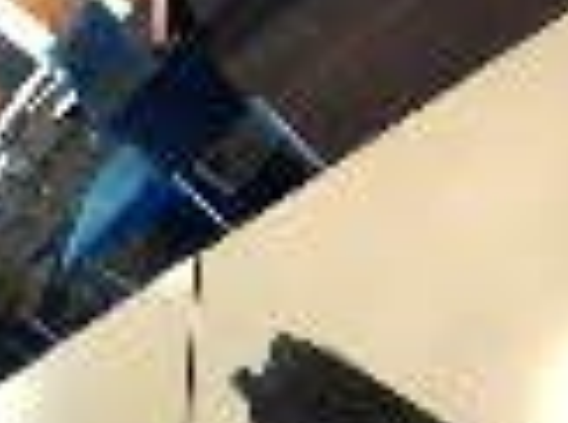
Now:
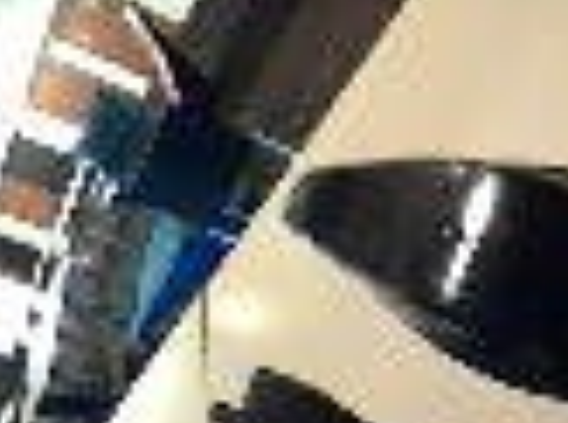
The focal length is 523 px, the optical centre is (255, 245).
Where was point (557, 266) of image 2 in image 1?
moved
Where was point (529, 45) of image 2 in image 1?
out of view
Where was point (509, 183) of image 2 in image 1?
moved
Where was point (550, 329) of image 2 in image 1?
moved
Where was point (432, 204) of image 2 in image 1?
moved
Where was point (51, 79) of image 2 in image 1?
out of view
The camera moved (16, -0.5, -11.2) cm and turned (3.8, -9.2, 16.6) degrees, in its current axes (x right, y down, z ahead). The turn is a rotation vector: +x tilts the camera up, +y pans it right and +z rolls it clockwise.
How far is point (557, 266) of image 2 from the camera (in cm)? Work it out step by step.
Same point in image 1: it moved, so can't triangulate
Estimated depth: about 6.9 cm
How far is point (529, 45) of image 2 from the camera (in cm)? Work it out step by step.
Same point in image 1: out of view, so can't triangulate
Estimated depth: about 45.7 cm
